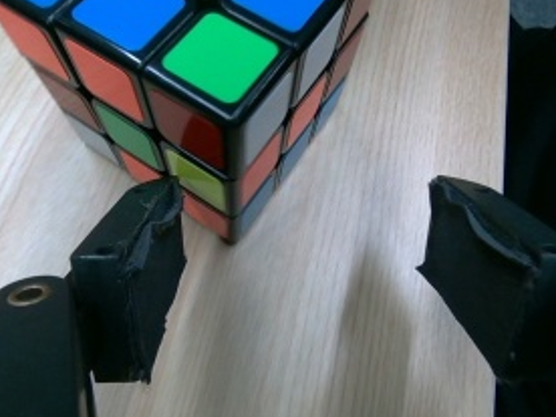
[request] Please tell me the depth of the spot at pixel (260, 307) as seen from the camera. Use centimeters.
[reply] 11.3cm.
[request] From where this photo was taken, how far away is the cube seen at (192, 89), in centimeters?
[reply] 6.3cm.
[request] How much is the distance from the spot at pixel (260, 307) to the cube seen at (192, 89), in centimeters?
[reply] 6.6cm.
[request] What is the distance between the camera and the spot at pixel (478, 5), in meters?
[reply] 0.161m.
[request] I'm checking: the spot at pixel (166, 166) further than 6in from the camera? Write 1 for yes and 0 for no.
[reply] 0
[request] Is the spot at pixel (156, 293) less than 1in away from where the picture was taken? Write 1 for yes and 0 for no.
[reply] 0
